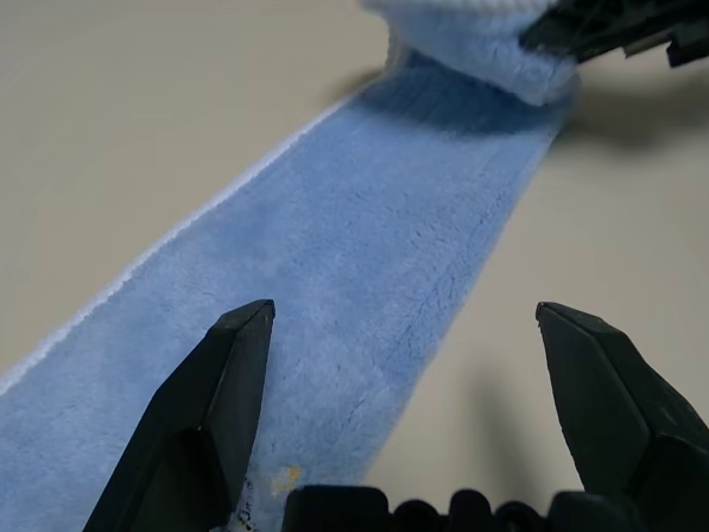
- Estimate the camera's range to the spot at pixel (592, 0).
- Close to 211 millimetres.
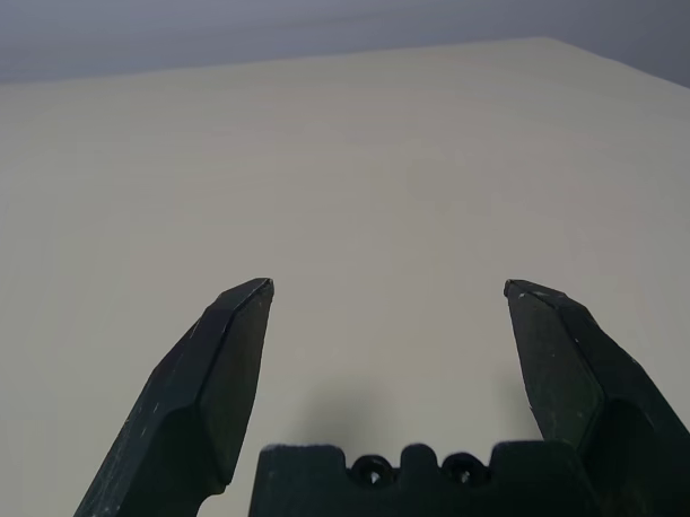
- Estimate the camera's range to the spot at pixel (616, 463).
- Close to 76 millimetres.
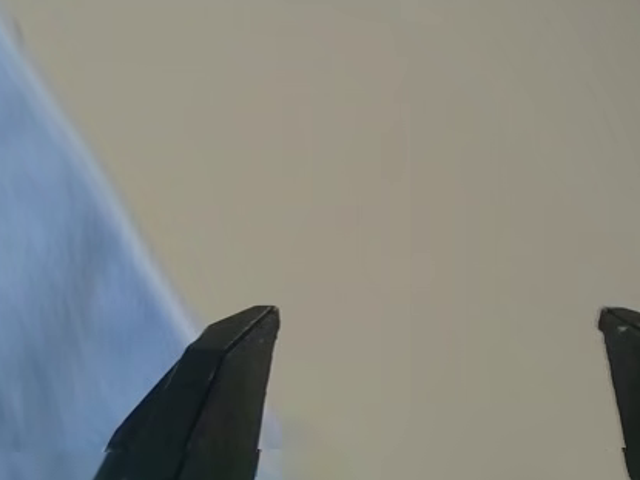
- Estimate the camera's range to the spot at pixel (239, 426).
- Close to 103 millimetres.
